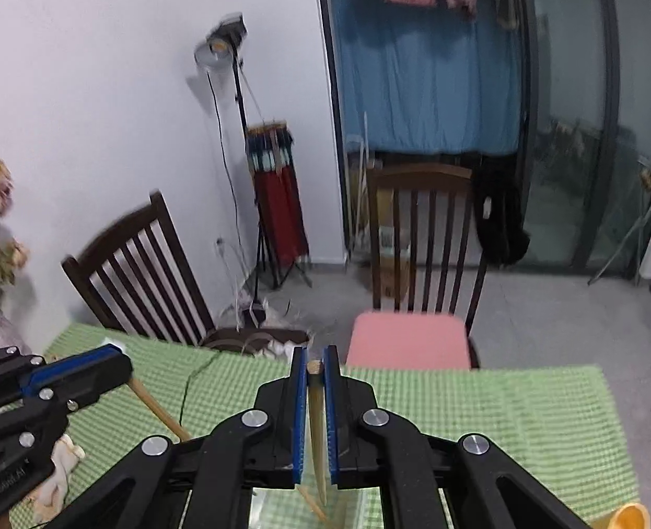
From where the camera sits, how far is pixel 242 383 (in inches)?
21.97

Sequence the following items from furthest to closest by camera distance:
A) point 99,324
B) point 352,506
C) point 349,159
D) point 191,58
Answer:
point 349,159 > point 191,58 > point 99,324 > point 352,506

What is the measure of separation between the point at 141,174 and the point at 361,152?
1.83 m

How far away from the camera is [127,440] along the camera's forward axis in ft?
1.45

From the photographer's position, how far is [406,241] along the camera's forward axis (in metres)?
1.79

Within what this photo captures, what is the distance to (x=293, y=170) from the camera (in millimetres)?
1591

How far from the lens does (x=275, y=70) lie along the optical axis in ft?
4.57

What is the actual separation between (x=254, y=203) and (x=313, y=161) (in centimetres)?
40.0

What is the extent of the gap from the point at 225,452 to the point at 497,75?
3005mm

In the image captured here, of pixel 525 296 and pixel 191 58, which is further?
pixel 525 296

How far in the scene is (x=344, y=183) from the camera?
190.9cm

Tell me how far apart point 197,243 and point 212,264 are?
0.555 feet

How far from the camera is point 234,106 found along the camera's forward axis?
1.44 metres

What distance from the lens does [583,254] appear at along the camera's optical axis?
171.8 cm

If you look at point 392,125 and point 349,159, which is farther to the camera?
point 392,125

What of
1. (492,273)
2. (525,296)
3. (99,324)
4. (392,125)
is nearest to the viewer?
(99,324)

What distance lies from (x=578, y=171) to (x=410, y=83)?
1.59 metres

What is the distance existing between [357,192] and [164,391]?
193.8 centimetres

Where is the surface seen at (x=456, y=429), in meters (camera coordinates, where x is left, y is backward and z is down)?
(-0.211, -0.434, 0.261)

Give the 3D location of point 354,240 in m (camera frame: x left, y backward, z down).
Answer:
(-0.200, -2.216, -0.164)

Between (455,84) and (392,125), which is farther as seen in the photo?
(392,125)

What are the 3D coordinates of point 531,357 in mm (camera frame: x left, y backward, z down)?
(-1051, -1343, 460)

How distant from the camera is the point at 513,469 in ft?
0.17
